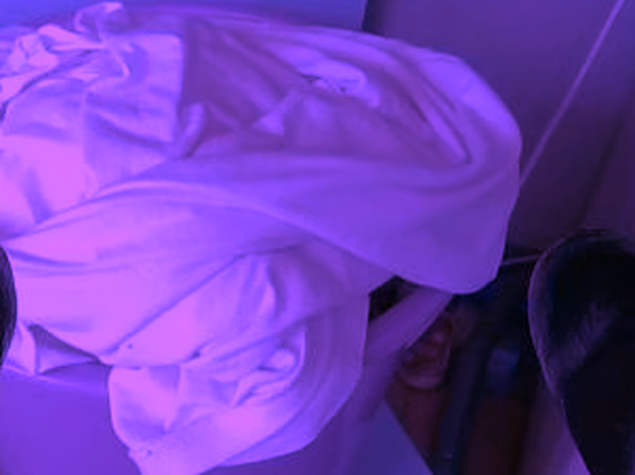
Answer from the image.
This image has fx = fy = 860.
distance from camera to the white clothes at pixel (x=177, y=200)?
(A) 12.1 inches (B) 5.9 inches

(A)

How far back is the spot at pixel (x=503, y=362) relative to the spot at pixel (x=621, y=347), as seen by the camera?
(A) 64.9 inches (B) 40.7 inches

(B)

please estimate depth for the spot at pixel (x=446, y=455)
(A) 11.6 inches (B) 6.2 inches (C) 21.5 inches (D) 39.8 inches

(D)

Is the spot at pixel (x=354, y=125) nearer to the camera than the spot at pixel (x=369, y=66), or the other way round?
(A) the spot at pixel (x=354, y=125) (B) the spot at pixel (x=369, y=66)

(A)

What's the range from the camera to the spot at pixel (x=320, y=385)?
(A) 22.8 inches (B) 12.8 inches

(B)

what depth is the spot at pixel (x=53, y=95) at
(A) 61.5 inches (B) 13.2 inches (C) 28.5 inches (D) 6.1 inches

(B)

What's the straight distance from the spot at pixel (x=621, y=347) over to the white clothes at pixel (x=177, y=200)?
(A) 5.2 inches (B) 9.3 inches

(B)

